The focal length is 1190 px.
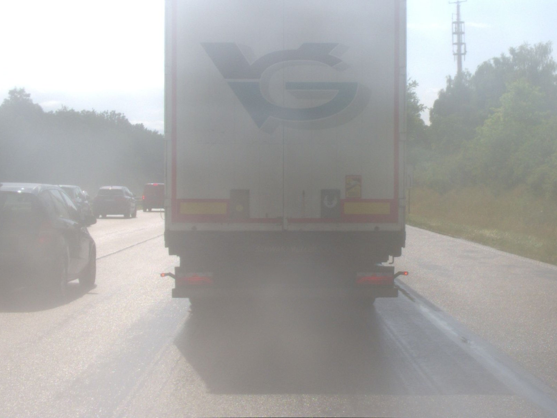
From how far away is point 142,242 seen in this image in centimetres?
1228

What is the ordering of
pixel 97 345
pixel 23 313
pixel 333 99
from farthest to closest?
1. pixel 23 313
2. pixel 333 99
3. pixel 97 345

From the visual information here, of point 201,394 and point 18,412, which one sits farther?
point 201,394

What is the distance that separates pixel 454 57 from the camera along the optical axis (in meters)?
12.2

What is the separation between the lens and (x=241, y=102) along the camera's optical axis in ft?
40.7

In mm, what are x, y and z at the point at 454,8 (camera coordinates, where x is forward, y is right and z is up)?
(12163, 1798, 2036)

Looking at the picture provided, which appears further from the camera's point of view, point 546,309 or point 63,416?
point 546,309

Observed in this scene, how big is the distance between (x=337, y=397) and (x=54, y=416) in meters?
2.02

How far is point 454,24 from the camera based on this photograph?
12185 mm

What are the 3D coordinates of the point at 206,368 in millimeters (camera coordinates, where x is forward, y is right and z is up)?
(9947, -597, -1319)

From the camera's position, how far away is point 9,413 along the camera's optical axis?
26.0ft

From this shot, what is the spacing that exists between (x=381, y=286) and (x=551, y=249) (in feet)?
54.2

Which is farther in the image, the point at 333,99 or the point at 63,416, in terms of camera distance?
the point at 333,99

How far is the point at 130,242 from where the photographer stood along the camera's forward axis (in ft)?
40.1

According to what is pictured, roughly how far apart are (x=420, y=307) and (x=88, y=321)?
12.3 ft

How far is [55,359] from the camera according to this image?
10.5 meters

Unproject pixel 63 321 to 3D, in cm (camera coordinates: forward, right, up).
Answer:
(1338, -241, -125)

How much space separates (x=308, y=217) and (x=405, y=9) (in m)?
2.39

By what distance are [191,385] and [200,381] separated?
177 mm

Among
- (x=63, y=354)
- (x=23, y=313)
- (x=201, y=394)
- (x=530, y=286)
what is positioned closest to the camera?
(x=201, y=394)

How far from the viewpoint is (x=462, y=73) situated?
479 inches

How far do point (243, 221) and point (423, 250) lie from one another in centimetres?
188

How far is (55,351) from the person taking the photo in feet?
36.6
